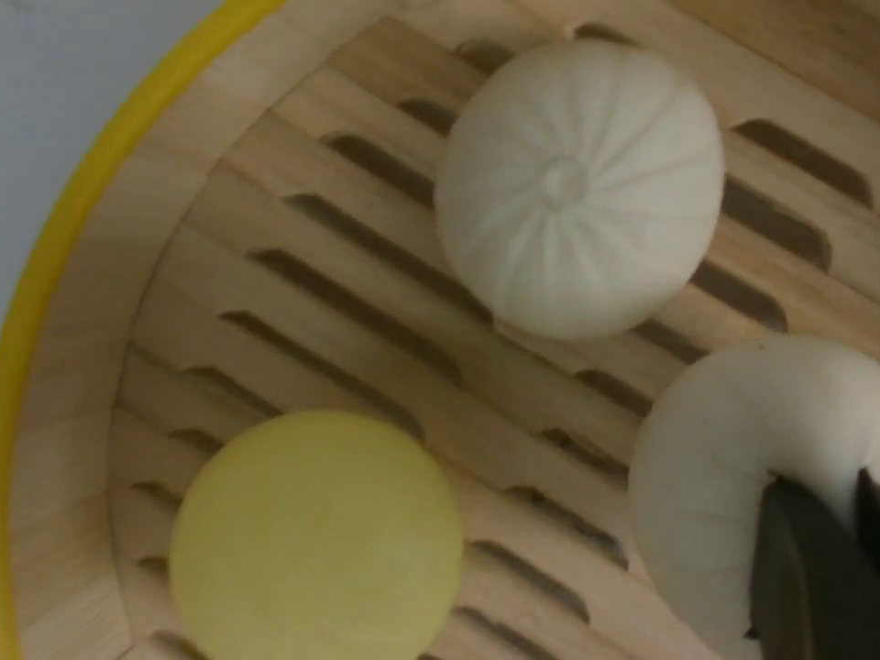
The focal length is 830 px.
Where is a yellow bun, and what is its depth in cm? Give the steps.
Location: (318, 539)
Endpoints: (173, 535), (461, 535)
Apparent span = 461 - 173 = 288 px
Physical span: about 5.5 cm
Depth = focal length * physical span / apparent span = 830 * 5.5 / 288 = 15.9 cm
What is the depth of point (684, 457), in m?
0.122
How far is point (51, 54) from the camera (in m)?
0.216
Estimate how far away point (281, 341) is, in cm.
18.0
